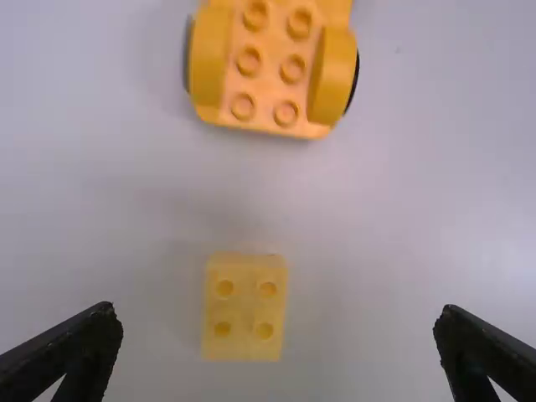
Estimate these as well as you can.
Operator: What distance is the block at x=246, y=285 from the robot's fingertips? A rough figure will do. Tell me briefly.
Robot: Estimated at 3cm.
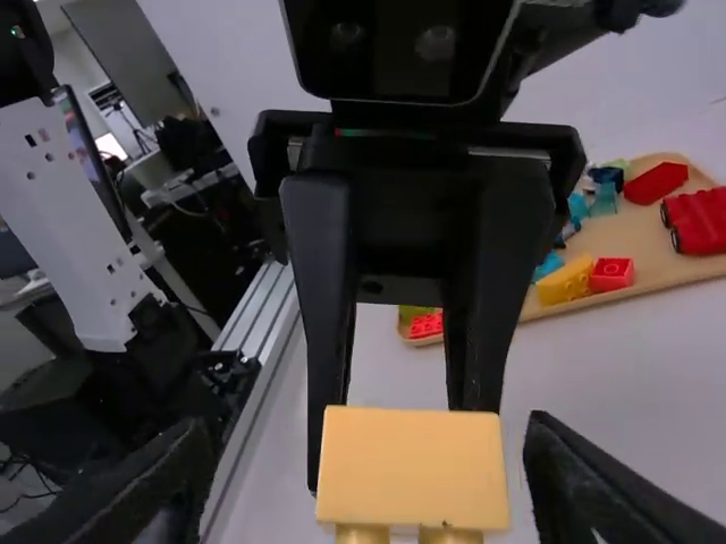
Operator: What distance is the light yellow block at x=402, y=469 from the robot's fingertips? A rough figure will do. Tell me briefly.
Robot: Estimated at 2cm.
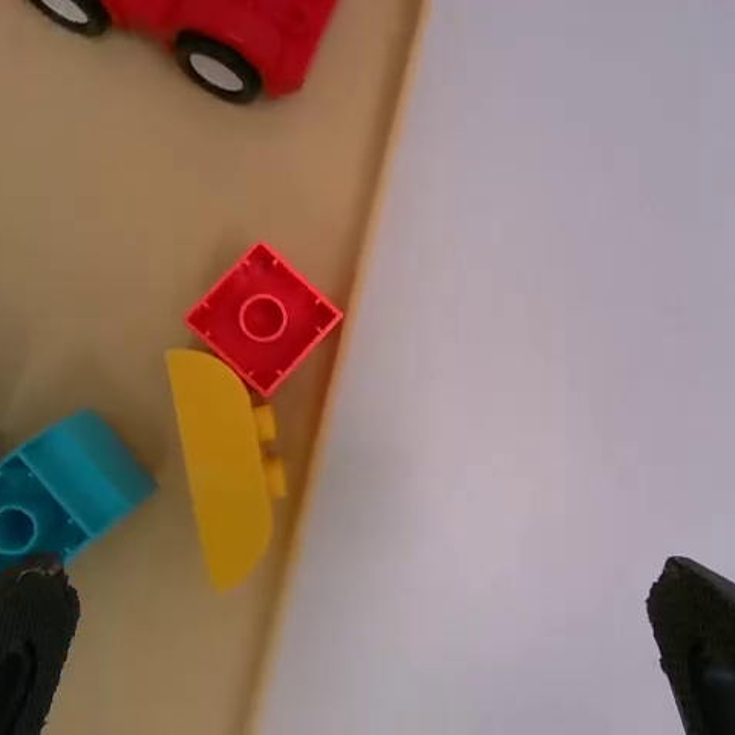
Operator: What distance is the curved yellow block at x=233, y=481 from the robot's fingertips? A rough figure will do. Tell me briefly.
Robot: Estimated at 7cm.
